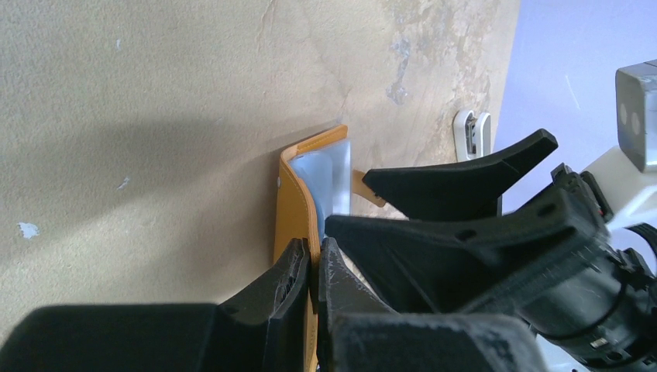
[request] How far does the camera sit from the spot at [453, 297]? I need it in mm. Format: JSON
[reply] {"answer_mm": 159}
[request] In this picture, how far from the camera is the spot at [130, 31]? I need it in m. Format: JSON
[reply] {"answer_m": 0.14}
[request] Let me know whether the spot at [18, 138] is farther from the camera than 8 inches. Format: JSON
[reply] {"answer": false}
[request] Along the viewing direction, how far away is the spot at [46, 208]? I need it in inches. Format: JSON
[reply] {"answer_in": 5}
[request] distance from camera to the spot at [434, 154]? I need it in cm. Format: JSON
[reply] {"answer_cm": 41}
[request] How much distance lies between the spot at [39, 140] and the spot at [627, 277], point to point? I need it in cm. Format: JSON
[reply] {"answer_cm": 27}
